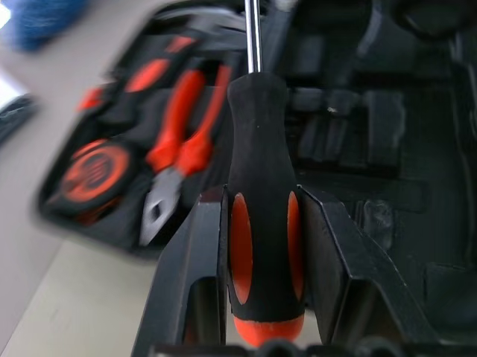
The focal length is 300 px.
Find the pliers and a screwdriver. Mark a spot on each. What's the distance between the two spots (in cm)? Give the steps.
Pliers: pixel (174, 159), depth: about 20.0 cm
Screwdriver: pixel (265, 254), depth: about 8.0 cm
Gap across the image: about 6.1 cm
Depth gap = 20.0 - 8.0 = 12.0 cm
Total distance = sqrt(gap across the image^2 + depth gap^2) = sqrt(6.1^2 + 12.0^2) = 13.5 cm
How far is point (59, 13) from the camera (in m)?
0.38
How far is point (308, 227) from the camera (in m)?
0.08
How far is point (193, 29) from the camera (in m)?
0.28
